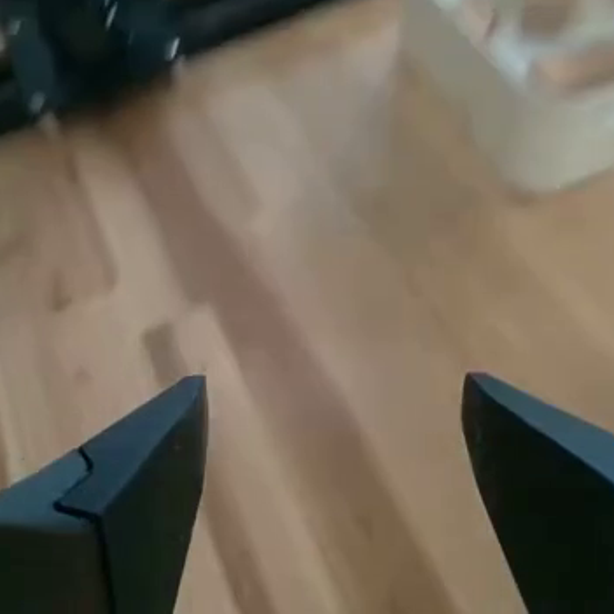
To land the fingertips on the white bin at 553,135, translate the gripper 130 millimeters to the right, 32 millimeters up and 216 millimeters forward.
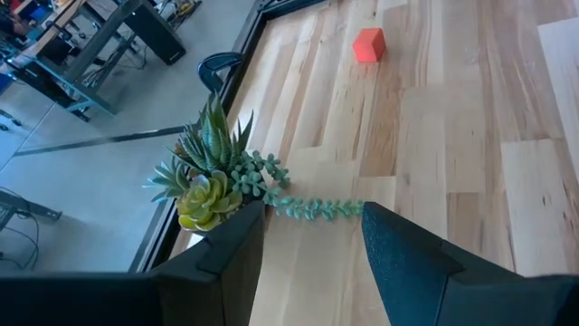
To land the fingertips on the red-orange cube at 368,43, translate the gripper 89 millimeters to the right, 74 millimeters up and 312 millimeters forward.
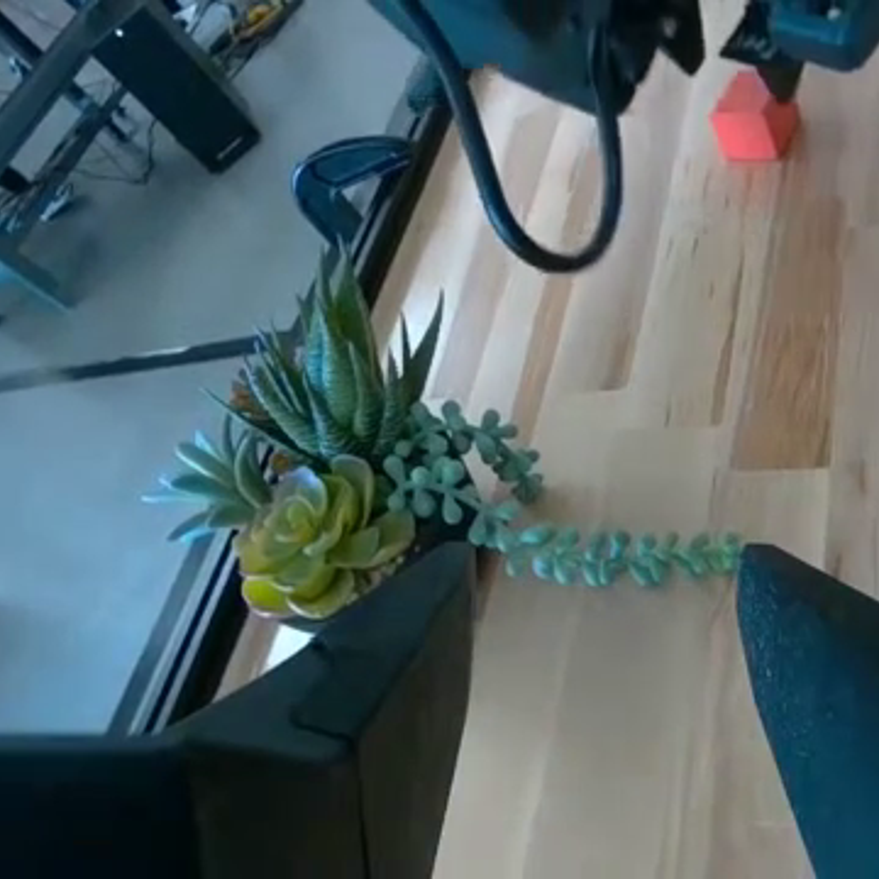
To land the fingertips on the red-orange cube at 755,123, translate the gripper 89 millimeters to the right, 72 millimeters up and 314 millimeters forward.
